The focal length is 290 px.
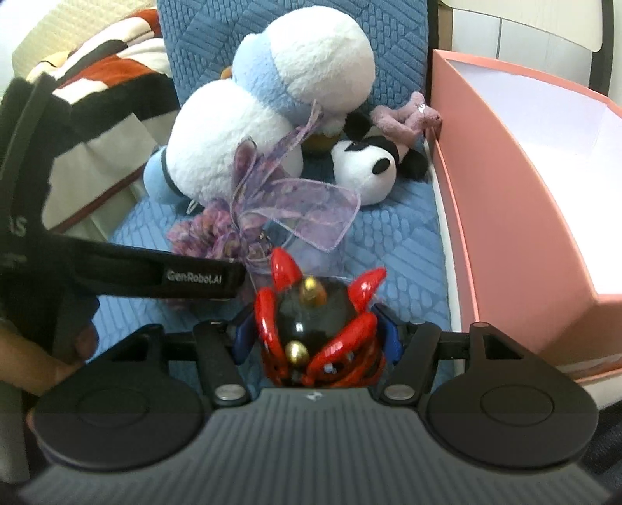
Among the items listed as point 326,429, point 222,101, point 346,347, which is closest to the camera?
point 326,429

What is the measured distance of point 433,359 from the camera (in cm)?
7.7

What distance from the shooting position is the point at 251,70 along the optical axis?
185 mm

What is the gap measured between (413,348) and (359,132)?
0.751 ft

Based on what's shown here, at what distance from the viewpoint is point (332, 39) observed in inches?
6.52

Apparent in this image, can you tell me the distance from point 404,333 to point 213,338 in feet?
0.21

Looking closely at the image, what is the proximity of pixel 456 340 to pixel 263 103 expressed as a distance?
20.3cm

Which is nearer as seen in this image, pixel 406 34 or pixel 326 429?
pixel 326 429

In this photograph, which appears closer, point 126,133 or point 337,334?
point 337,334

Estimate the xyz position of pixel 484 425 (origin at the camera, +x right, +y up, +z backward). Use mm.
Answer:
(35, -36, -45)

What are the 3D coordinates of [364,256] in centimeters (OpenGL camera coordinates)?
(3.6, -0.2, -22.1)

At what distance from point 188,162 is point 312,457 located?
0.23 metres

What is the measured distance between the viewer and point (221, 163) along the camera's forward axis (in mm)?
209

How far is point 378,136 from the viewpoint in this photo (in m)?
0.23

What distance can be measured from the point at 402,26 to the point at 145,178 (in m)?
0.31

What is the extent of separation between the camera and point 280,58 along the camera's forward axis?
0.566 ft

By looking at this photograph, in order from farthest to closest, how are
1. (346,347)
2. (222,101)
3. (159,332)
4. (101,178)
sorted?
(101,178)
(222,101)
(346,347)
(159,332)

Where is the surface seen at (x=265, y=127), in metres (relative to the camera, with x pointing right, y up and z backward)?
(-0.040, 0.096, -0.203)

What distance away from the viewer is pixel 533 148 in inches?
11.19

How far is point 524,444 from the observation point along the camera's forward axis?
36 millimetres

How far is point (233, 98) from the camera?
0.20 meters

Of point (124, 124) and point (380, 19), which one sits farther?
point (124, 124)

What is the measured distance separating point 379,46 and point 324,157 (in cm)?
14.4
